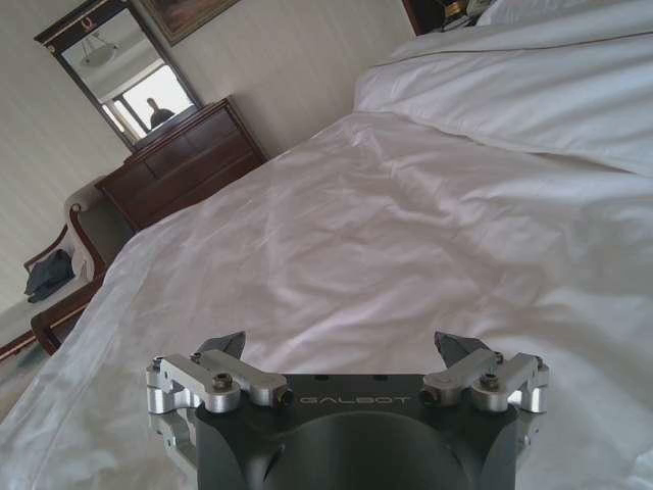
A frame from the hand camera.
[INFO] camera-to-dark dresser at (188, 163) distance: 291 centimeters
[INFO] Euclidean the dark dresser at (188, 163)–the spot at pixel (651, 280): 294 centimeters
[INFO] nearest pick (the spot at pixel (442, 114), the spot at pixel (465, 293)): the spot at pixel (465, 293)
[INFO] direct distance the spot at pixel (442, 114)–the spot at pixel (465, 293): 51 centimeters
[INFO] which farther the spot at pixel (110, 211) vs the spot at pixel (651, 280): the spot at pixel (110, 211)
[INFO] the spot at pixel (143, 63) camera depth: 298 centimeters
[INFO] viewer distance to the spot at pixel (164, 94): 308 centimeters
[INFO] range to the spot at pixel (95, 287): 163 centimeters
